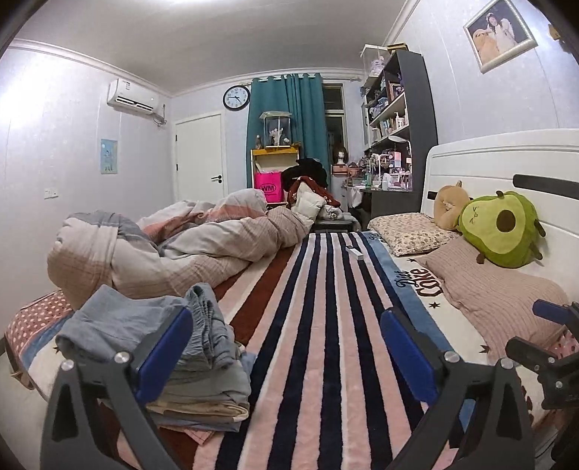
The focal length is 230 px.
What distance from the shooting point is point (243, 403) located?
25.9 centimetres

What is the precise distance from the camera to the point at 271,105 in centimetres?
282.5

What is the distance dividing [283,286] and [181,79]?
3451 mm

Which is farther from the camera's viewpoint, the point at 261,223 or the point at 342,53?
the point at 342,53

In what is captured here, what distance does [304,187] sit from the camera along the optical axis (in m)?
2.180

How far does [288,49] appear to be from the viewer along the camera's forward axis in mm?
2198

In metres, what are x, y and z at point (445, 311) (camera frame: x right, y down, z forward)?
(0.438, 0.211, 0.506)

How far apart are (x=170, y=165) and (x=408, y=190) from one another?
11.075ft

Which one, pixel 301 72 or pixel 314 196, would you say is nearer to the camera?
pixel 314 196

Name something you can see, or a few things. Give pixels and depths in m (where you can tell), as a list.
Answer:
- crumpled duvet (170, 249): 0.707 m
- avocado plush (502, 226)

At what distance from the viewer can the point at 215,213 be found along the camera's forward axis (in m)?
0.913

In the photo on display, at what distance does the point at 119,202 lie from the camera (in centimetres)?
214.4

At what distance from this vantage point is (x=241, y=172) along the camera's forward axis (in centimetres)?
318.3

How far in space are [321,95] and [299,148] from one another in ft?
2.827

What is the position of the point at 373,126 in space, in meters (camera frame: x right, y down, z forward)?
(1.011, -1.316, 2.411)

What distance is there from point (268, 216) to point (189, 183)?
2758 mm

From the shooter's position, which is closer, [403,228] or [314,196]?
[403,228]

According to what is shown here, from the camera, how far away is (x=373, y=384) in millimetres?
324
